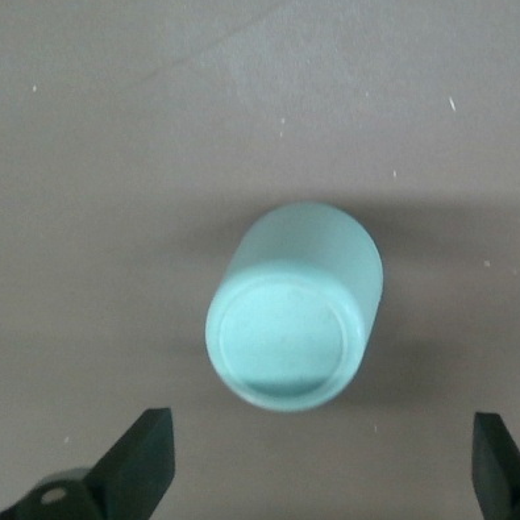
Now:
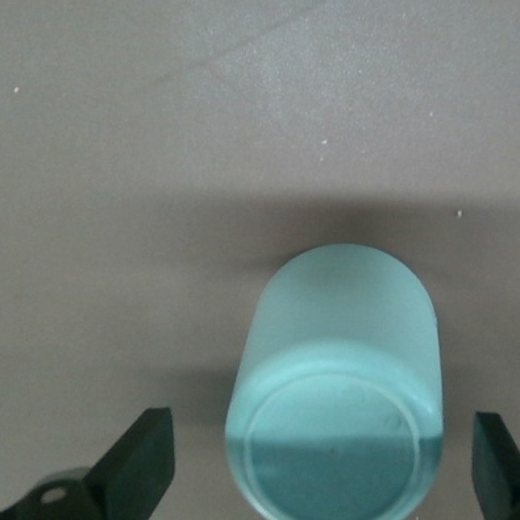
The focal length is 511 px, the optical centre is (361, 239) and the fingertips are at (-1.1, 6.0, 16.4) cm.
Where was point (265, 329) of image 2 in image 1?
[235, 262]
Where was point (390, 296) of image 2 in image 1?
[334, 234]
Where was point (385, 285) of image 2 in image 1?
[333, 229]
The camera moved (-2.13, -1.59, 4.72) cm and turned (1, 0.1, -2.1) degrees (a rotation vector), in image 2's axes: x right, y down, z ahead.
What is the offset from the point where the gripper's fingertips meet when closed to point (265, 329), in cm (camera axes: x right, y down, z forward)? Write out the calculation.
Same point in image 1: (235, 262)
Lens distortion: small
Corrected for the turn = (235, 262) rotated by (-1, -0.1, 2.1) degrees = (233, 266)
Shift in y = 266 - 329 = -63 px
Pixels from centre = 266 - 239 = 27 px
Depth = (focal length × move down - pixels from centre × move ahead) / shift = (511 × (-1.59) - 27 × 4.72) / (-63) = (-812.49 - 127.44) / (-63) = -939.93 / (-63) = 14.9 cm
Right of the camera = (x - centre x) × depth / focal length = (265 - 361) × 14.9 / 511 = -2.8 cm
Down from the camera = (y - centre y) × depth / focal length = (329 - 239) × 14.9 / 511 = 2.6 cm
From the fingertips = (right, down, depth) - fingertips = (-2.8, 2.6, 14.9) - (-1.1, 6.0, 16.4) = (-1.7, -3.4, -1.5) cm
If I closed now, would that point be between the fingertips? no
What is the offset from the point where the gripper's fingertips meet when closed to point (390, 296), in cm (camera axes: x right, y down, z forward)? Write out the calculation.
Same point in image 1: (334, 234)
Lens distortion: small
Corrected for the turn = (334, 234) rotated by (-1, -0.1, 2.1) degrees = (333, 242)
Shift in x = 333 - 390 = -57 px
Pixels from centre = 333 - 361 = -28 px
Depth = (focal length × move right - pixels from centre × move ahead) / shift = (511 × (-2.13) - (-28) × 4.72) / (-57) = (-1088.43 - (-132.16)) / (-57) = -956.27 / (-57) = 16.8 cm
Right of the camera = (x - centre x) × depth / focal length = (390 - 361) × 16.8 / 511 = 1.0 cm
Down from the camera = (y - centre y) × depth / focal length = (296 - 239) × 16.8 / 511 = 1.9 cm
From the fingertips = (right, down, depth) - fingertips = (1.0, 1.9, 16.8) - (-1.1, 6.0, 16.4) = (2.1, -4.1, 0.4) cm
If I closed now, would that point be between the fingertips? no
